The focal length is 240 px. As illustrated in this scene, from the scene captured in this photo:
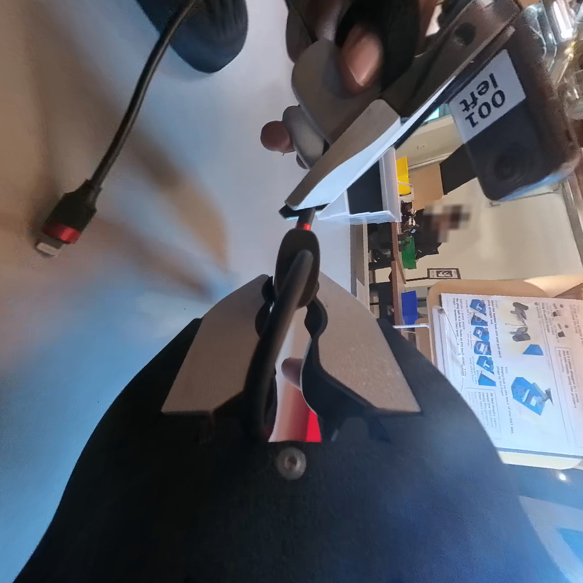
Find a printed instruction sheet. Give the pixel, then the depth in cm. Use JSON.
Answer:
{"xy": [504, 363], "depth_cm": 47.3}

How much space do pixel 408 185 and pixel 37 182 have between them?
243.9cm

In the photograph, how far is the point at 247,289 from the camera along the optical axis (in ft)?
0.366

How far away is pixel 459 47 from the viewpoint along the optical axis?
97 millimetres

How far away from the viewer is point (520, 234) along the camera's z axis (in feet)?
12.796

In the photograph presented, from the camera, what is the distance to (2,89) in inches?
3.54

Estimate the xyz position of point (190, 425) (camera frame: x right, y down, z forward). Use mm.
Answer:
(-25, 33, 60)

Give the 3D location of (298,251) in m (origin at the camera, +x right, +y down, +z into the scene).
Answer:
(0.002, -0.015, 0.090)

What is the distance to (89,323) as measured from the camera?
4.26 inches

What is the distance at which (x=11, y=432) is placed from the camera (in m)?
0.085

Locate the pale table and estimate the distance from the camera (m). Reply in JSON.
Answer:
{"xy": [158, 142], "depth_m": 0.144}

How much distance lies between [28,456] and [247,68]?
313mm

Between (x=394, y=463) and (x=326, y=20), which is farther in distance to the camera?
(x=326, y=20)

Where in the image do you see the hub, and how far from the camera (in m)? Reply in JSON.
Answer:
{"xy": [296, 252], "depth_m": 0.090}

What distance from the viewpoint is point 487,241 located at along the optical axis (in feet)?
13.359

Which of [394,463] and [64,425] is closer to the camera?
[394,463]

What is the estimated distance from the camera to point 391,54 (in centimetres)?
10.2

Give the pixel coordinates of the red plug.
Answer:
(303, 225)

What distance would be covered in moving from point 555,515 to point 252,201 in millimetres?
5762

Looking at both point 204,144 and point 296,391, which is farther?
point 296,391

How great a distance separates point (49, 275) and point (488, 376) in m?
0.625
